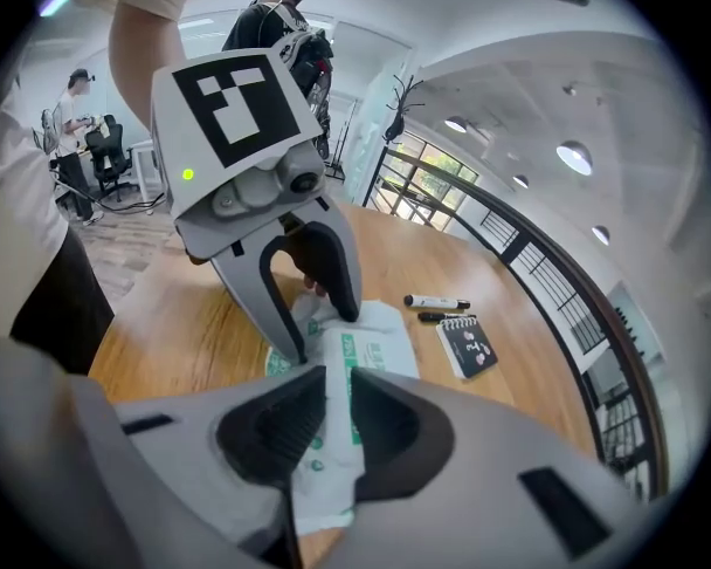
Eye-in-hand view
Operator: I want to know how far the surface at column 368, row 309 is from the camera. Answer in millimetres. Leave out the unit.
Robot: 178
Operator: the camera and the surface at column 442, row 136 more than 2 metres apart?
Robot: Yes
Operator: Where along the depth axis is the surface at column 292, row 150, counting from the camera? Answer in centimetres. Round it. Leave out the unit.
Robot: 10
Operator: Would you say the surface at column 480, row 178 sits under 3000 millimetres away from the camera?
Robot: No
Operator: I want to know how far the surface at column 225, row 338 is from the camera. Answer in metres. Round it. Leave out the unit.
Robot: 0.14
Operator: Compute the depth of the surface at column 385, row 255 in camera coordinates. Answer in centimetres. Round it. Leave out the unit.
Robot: 34
